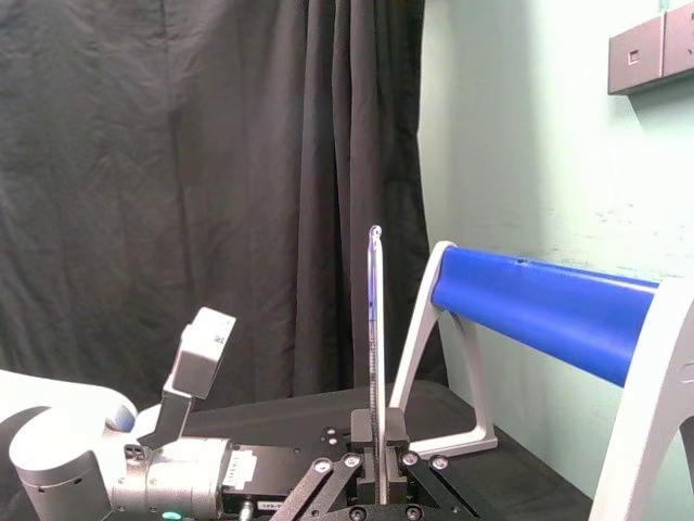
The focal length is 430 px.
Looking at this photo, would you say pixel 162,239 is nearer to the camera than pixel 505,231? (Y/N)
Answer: N
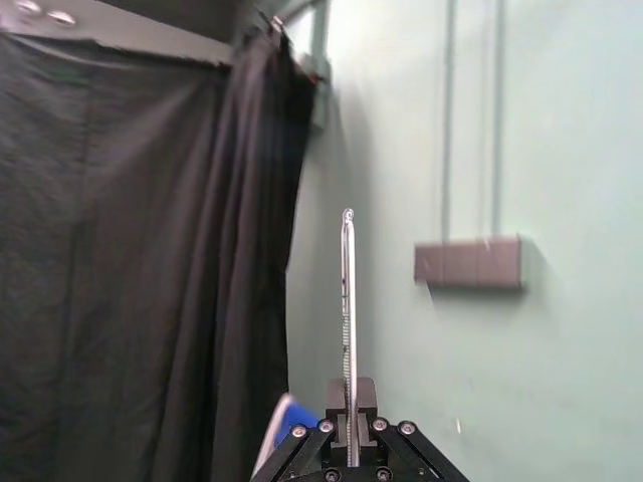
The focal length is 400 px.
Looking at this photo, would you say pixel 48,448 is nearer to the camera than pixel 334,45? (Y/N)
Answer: Y
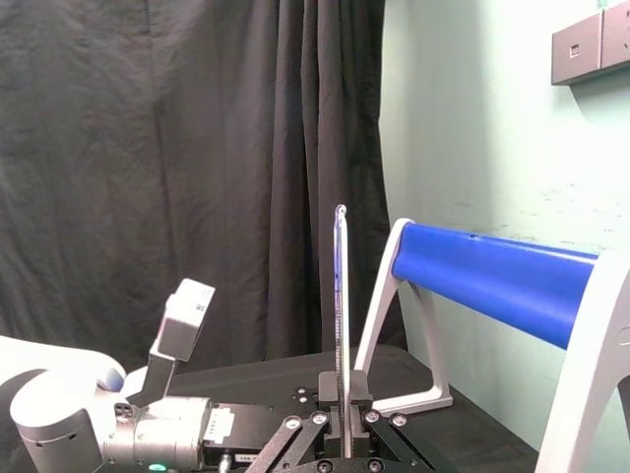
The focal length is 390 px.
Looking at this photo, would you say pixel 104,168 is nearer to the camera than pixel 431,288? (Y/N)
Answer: N
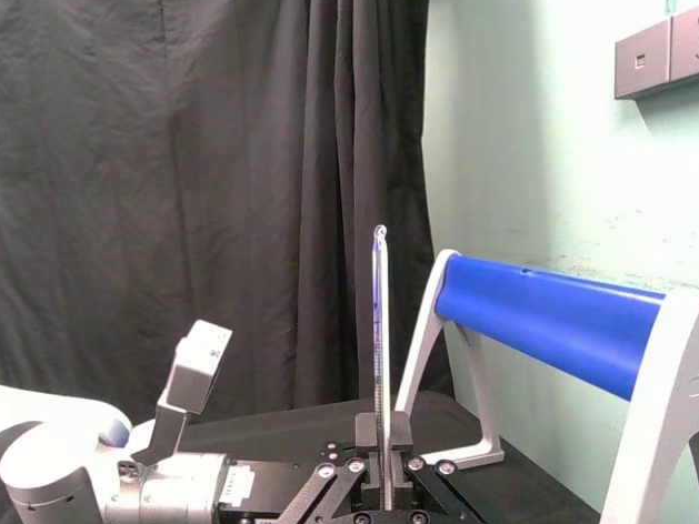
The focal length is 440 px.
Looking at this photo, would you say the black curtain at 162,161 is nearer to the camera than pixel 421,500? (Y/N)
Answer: N
